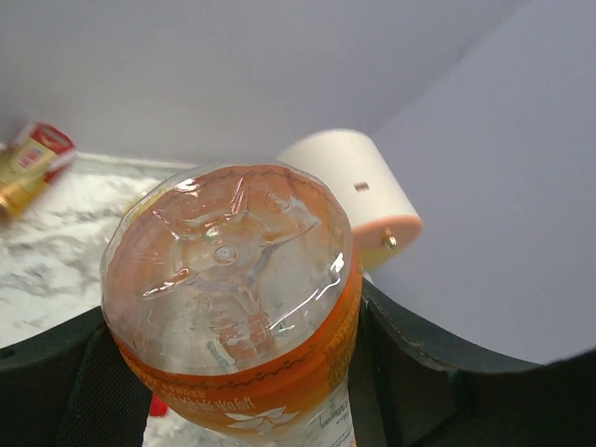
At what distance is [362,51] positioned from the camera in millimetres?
662

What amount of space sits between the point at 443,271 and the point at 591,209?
0.883 feet

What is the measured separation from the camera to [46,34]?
1.370 feet

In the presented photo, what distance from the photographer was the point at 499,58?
76.6 centimetres

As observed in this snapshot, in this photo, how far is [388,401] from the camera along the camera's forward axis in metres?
0.086

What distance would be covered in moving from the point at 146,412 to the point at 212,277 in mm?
55

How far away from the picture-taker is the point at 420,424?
68 millimetres

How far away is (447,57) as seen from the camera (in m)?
0.785

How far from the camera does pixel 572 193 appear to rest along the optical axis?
69.2cm

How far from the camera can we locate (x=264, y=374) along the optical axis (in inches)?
3.28

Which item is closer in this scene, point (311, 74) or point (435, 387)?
point (435, 387)

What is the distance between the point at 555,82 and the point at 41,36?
0.768 m

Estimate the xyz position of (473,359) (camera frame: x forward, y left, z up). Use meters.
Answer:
(0.070, -0.030, -0.023)

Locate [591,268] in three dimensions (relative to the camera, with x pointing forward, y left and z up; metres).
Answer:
(0.677, -0.474, -0.073)

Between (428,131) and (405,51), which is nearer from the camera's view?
(405,51)

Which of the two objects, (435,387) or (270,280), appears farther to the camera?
(270,280)

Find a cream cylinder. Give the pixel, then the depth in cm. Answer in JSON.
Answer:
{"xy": [349, 177], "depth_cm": 58.1}

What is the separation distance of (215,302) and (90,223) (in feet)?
1.737
